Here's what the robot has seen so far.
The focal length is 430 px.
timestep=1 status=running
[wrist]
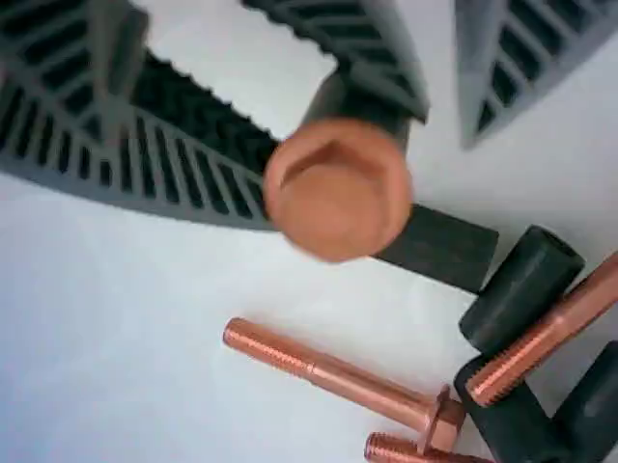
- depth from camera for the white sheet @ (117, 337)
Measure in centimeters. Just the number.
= 23.2
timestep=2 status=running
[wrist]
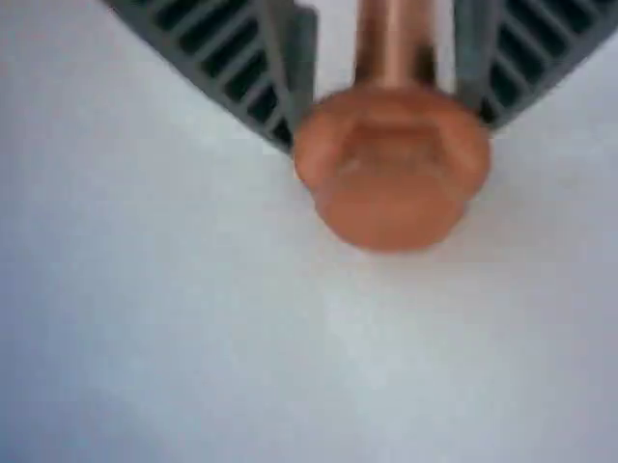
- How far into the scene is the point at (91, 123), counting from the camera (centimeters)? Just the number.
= 11.8
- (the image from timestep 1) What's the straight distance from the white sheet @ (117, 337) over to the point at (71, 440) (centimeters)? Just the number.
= 5.2
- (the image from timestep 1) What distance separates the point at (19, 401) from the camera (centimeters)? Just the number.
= 21.9
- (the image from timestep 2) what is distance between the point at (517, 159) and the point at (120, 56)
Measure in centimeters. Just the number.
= 11.0
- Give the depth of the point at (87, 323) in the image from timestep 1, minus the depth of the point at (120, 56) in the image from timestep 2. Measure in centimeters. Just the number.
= 12.3
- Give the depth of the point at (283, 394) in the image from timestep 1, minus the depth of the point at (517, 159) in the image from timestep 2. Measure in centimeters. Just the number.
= 10.9
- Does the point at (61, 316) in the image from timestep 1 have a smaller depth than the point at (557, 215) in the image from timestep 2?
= no
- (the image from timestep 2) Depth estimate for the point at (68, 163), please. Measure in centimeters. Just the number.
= 12.4
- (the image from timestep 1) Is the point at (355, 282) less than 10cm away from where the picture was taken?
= no
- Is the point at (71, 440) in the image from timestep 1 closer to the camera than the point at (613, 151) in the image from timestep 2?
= no
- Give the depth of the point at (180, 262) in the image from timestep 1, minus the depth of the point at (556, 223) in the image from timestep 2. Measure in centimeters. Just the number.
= 11.0
